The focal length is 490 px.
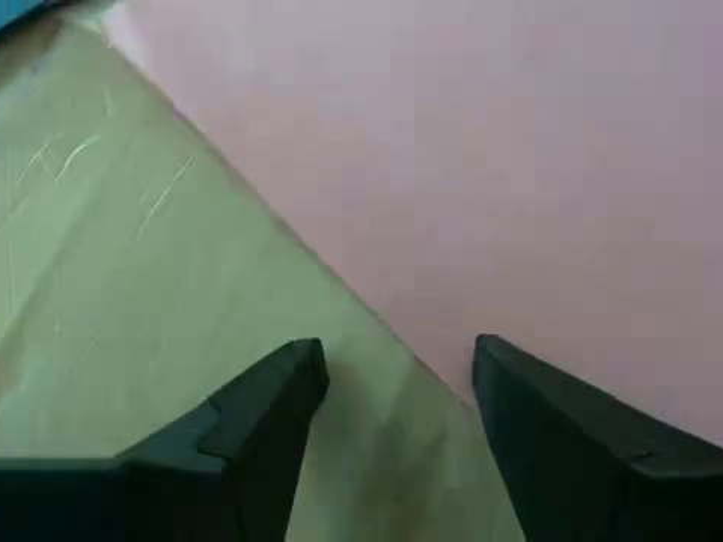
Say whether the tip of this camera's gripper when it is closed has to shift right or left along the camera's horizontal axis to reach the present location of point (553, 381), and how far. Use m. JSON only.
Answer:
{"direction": "right", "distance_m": 0.025}

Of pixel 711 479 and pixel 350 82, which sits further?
pixel 350 82

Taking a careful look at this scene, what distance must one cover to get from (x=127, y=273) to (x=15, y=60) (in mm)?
69

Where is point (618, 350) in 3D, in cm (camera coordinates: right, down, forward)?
(5.9, 1.8, 11.3)

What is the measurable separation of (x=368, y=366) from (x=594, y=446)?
5.5 centimetres

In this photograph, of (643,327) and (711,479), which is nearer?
(711,479)

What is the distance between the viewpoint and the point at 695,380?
4.40 inches

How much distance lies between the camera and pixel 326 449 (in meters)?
0.106

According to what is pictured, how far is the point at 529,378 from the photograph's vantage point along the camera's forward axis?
3.23 inches

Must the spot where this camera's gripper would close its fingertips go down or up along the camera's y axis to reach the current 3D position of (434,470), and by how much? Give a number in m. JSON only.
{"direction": "down", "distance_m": 0.023}

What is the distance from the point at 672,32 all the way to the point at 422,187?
0.273 feet

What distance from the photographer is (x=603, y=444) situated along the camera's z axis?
62 mm

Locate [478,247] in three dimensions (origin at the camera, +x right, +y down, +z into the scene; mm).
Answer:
(28, -6, 118)

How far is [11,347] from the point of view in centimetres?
10.8

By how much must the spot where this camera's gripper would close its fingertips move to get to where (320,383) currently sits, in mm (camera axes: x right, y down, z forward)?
(-15, 4, -6)

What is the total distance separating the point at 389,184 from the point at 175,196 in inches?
2.08

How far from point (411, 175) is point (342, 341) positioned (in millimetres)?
44

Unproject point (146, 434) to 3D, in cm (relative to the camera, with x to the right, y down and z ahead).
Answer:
(-4.7, 3.6, 10.5)

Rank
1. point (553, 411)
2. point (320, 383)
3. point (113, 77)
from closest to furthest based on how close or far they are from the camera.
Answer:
point (553, 411), point (320, 383), point (113, 77)

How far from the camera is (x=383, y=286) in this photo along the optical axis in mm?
115

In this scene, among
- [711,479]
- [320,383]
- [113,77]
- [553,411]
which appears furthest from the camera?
[113,77]

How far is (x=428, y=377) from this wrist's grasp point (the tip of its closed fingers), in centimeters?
0.9

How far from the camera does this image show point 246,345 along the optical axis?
11.0 centimetres

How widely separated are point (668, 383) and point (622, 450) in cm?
6.4

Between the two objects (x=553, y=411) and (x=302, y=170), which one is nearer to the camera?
(x=553, y=411)

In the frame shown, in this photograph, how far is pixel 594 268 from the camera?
0.385ft

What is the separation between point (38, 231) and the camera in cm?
11.5
